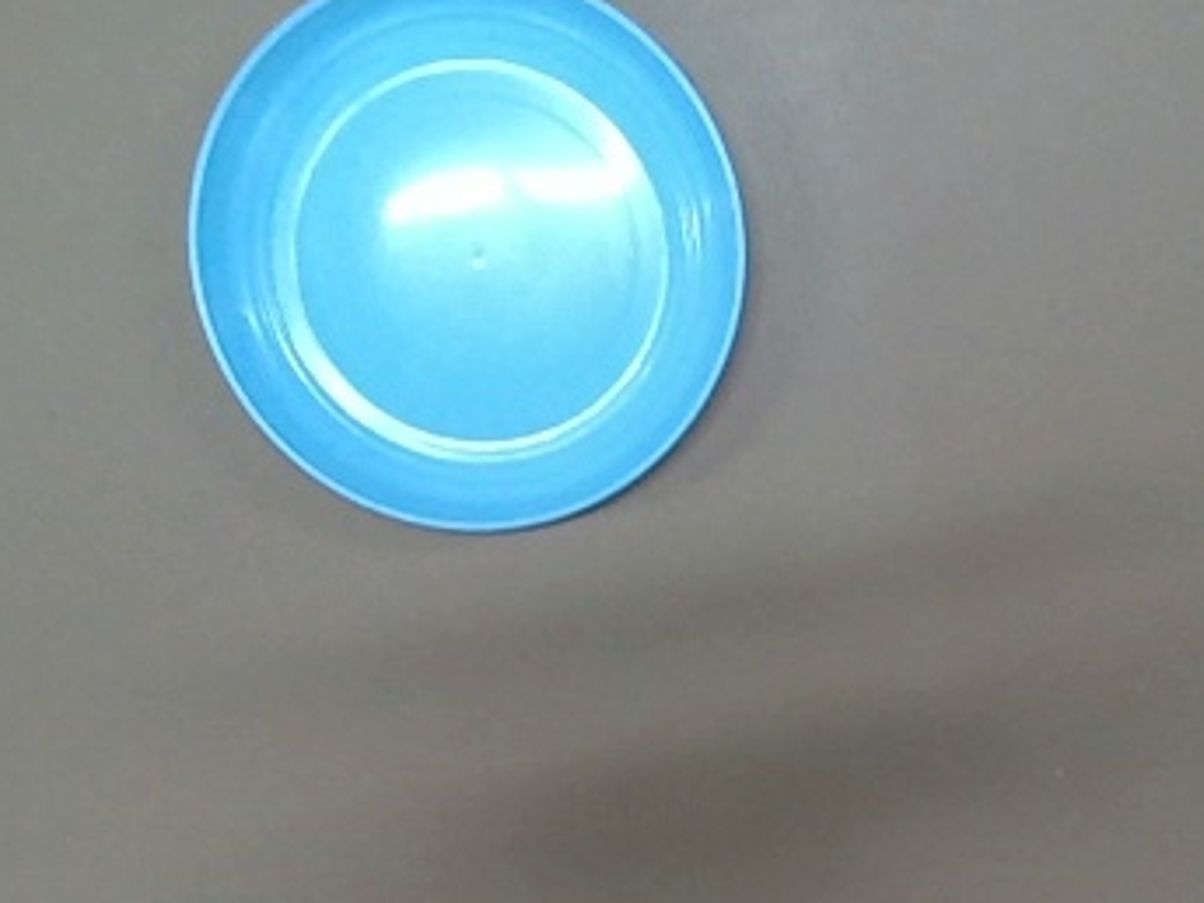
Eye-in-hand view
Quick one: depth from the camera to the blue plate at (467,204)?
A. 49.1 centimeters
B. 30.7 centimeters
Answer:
A
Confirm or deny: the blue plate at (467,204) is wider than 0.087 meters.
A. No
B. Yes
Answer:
B
